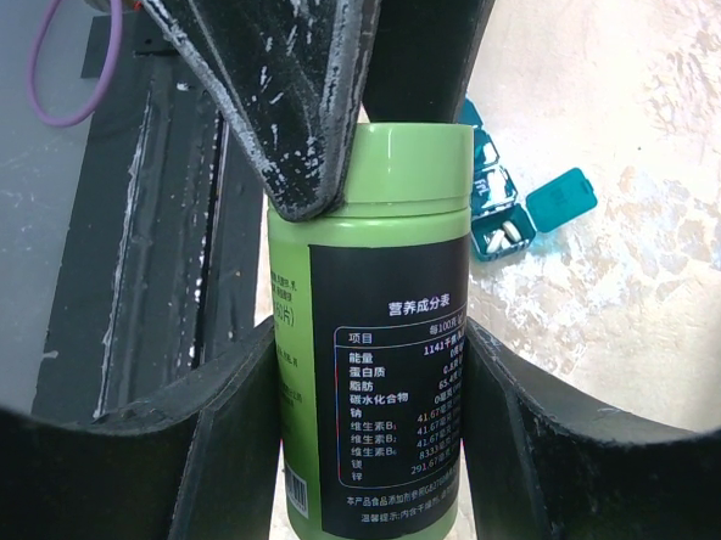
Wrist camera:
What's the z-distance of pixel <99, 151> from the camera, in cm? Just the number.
38.7
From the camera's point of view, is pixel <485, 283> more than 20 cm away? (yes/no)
Yes
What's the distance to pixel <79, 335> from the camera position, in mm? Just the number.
343
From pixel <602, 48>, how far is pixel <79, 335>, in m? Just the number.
0.439
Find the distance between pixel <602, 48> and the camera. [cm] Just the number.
35.5
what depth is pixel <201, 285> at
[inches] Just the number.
13.6
